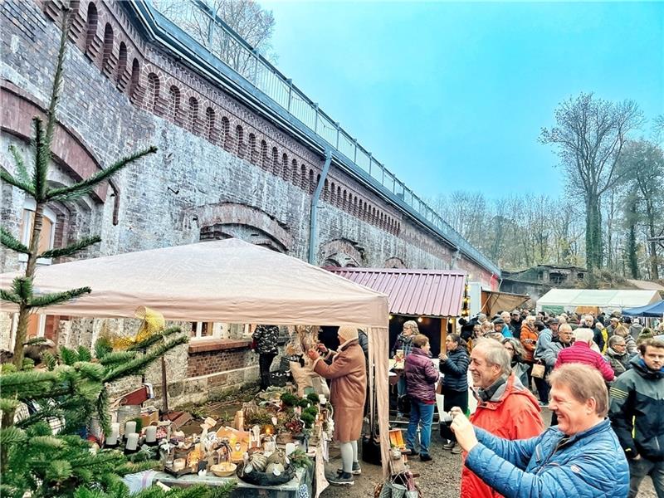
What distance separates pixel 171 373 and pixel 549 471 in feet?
22.8

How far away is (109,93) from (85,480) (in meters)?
5.60

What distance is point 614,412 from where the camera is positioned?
142 inches

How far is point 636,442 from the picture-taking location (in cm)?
354

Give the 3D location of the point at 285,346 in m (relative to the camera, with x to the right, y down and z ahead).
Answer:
(-1.19, 2.48, 10.87)

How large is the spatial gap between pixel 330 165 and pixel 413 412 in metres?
8.74

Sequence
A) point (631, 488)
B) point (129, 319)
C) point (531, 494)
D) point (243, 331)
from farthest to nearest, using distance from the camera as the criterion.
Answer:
point (243, 331) → point (129, 319) → point (631, 488) → point (531, 494)

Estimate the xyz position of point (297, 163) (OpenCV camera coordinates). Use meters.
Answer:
(-0.91, -2.24, 11.23)

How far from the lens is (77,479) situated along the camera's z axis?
175 centimetres

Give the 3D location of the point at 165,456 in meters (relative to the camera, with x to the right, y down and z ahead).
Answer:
(-1.47, 1.84, 3.78)

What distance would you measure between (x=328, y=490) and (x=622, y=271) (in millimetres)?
42778

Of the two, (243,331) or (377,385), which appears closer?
(377,385)

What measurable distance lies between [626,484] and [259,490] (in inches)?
108

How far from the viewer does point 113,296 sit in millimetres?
4051

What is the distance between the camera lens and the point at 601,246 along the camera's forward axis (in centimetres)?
3516

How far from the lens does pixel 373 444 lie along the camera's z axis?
573 centimetres

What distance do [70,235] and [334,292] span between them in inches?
149

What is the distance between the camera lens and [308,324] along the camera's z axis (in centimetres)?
413

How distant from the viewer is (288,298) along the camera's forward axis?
13.5ft

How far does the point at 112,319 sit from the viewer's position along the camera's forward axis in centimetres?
652

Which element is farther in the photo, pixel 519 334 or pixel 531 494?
pixel 519 334

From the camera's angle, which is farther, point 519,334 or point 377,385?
point 519,334

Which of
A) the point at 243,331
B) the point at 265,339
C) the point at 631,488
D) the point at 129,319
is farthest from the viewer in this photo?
the point at 243,331
